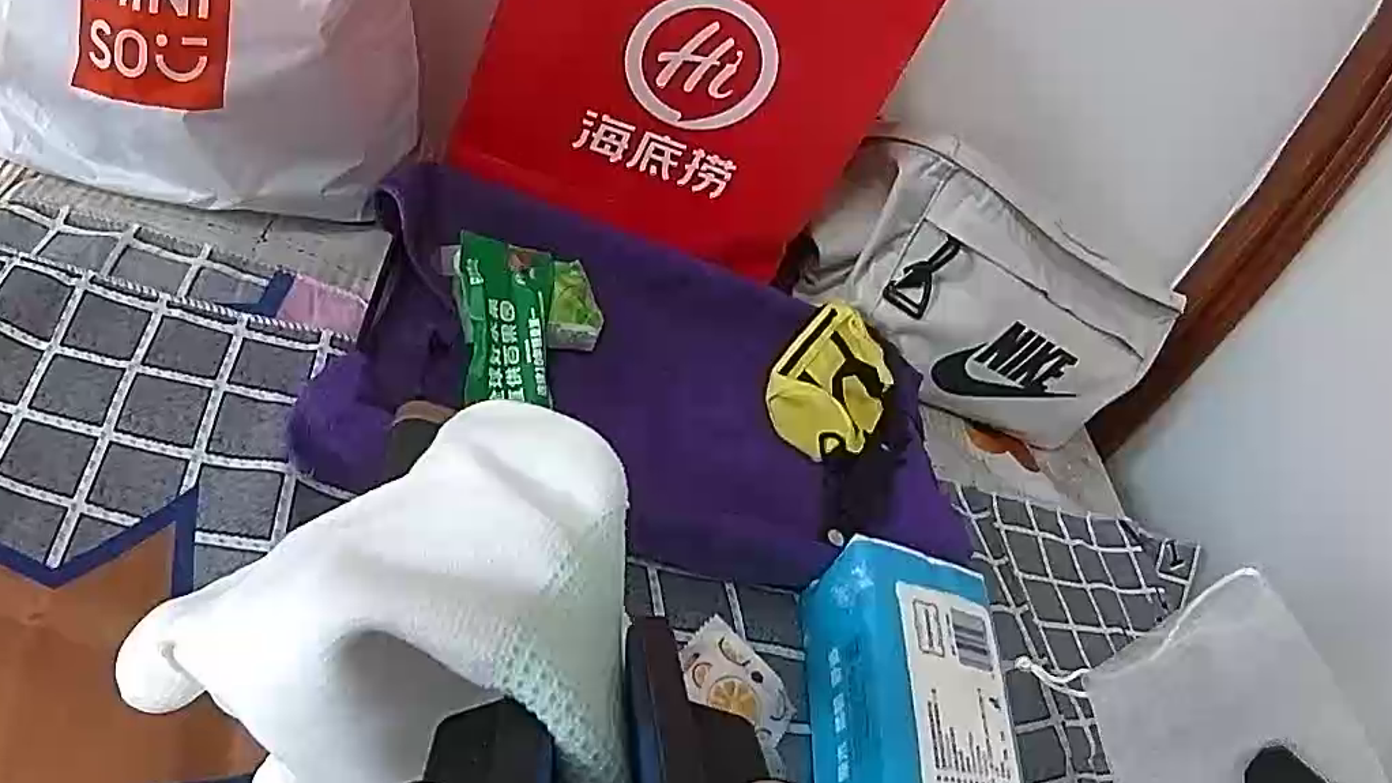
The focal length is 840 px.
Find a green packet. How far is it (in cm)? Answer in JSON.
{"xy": [500, 279], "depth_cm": 42.2}
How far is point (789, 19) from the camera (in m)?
0.410
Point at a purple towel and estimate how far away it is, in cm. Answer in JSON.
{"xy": [681, 414], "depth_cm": 46.4}
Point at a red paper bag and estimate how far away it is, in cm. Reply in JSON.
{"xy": [704, 27], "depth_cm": 41.4}
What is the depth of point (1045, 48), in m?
0.533
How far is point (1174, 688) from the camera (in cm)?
20.2
